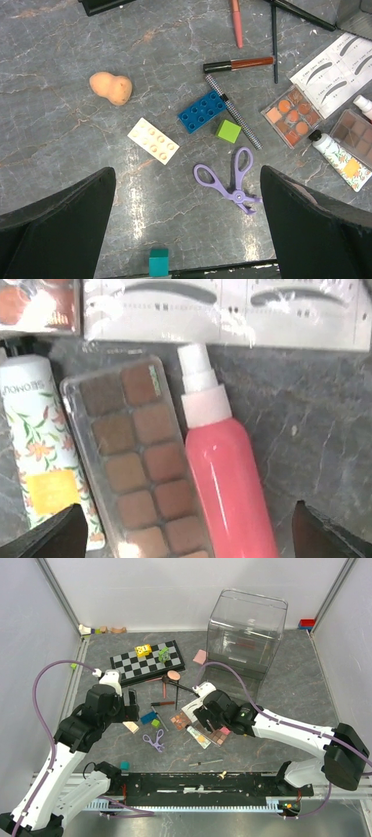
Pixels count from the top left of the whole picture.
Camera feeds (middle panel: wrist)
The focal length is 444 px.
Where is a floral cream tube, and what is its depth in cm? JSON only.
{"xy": [44, 459], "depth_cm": 21.9}
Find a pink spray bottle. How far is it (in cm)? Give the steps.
Pixel: (228, 494)
Endpoints: (192, 475), (254, 459)
Size in the image = sqrt((254 - 192)^2 + (475 - 459)^2) = 64 px
Physical size: about 3.2 cm
Depth = focal length * physical size / size in the image = 444 * 3.2 / 64 = 22.2 cm
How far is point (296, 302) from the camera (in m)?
0.231
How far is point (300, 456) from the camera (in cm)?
24.7
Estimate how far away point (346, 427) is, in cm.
24.7
